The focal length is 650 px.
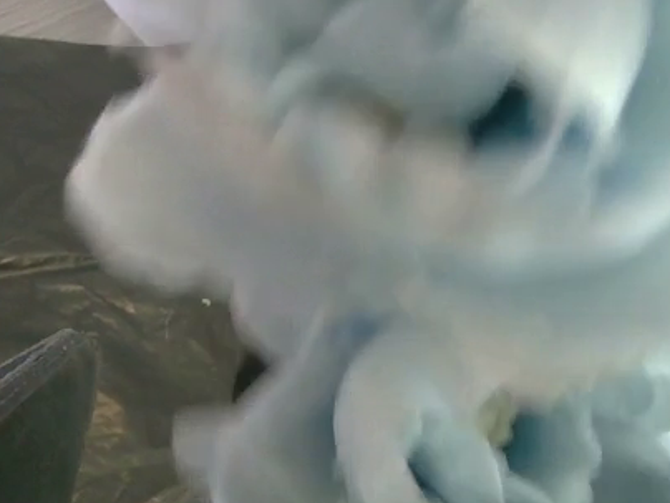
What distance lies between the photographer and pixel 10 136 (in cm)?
61.5

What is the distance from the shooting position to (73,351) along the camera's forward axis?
12.6 centimetres

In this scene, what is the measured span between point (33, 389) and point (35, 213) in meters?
0.542

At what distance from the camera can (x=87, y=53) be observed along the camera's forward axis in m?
0.728

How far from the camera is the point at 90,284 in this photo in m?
0.597

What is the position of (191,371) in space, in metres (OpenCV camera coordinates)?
(-0.140, 0.116, 0.626)

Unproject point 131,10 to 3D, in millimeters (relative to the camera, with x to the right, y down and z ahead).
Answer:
(-258, -305, 814)

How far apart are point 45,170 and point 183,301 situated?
186 millimetres

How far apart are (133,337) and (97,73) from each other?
0.317 meters

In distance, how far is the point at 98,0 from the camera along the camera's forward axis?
78.6cm

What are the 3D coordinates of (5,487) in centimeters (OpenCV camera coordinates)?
(-5.0, 3.6, 9.6)

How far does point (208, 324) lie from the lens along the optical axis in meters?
0.663

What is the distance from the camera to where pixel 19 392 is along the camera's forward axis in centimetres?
10.1

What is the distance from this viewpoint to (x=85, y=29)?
749 mm

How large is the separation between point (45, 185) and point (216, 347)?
0.231 meters

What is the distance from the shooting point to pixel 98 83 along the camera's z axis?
71.8 cm
